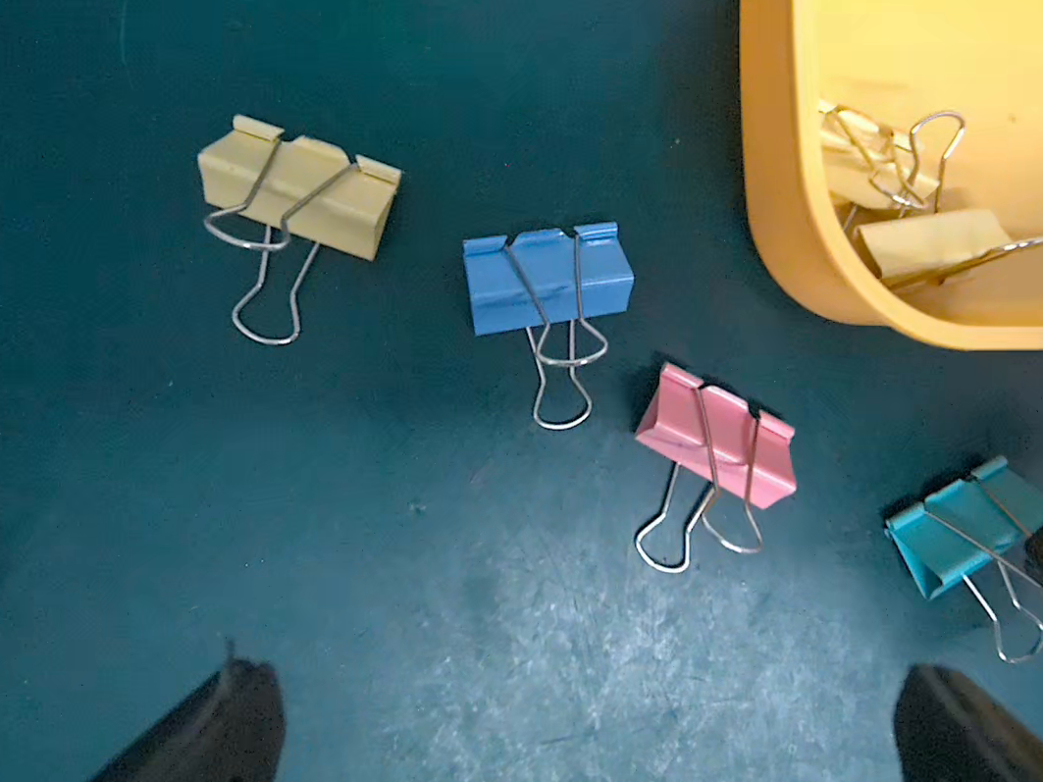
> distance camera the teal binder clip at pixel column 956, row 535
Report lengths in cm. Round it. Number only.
23
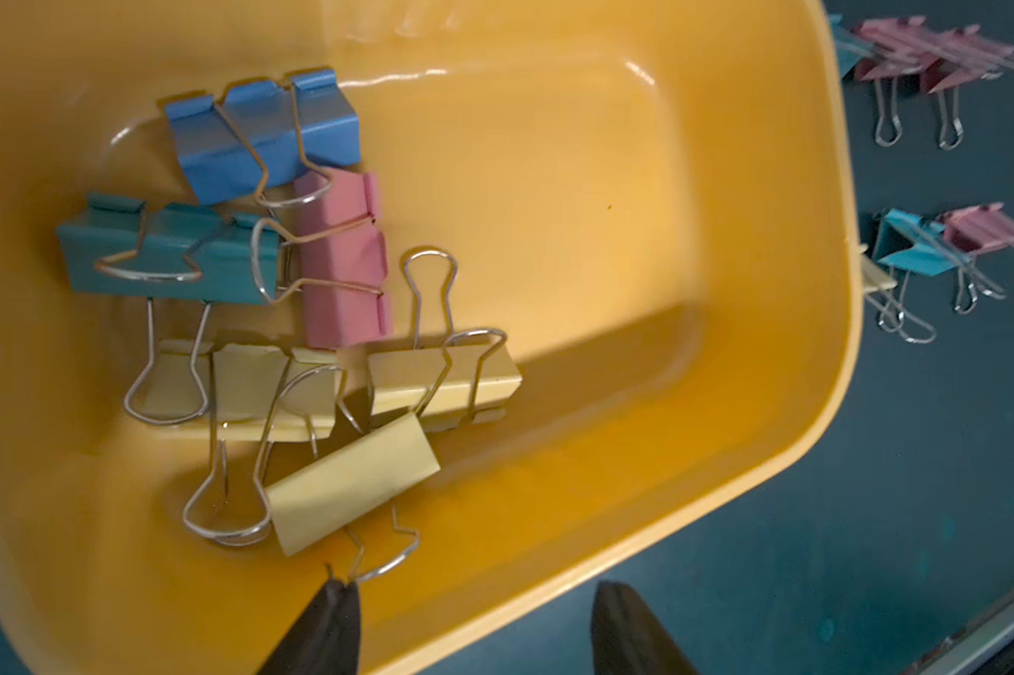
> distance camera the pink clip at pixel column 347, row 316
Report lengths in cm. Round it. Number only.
15
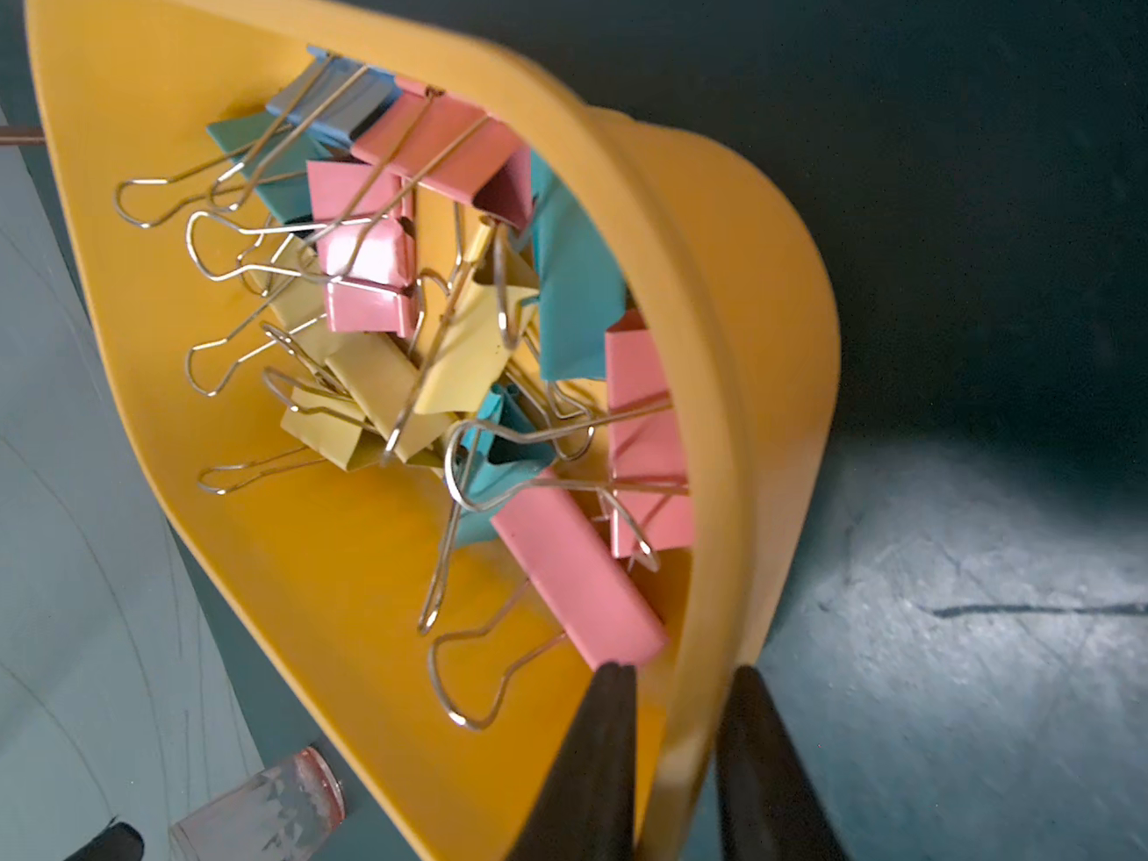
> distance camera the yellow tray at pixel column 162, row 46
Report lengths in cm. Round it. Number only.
16
